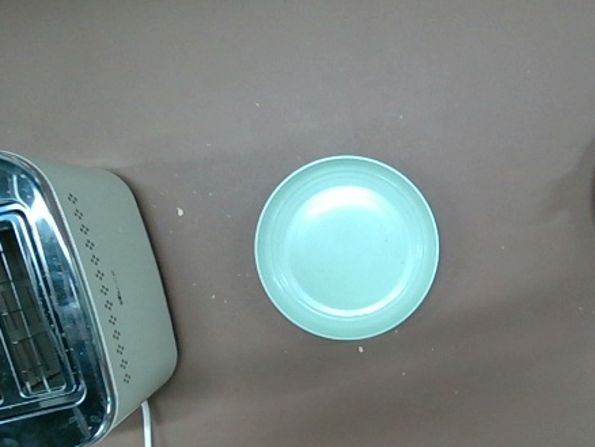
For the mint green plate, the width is 19.7cm.
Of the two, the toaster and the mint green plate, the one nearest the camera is the toaster.
